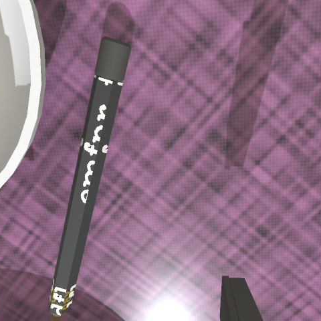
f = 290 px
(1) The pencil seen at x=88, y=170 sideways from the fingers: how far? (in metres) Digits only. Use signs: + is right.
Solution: -0.011
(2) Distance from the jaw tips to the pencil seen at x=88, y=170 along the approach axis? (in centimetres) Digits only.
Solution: 2.5
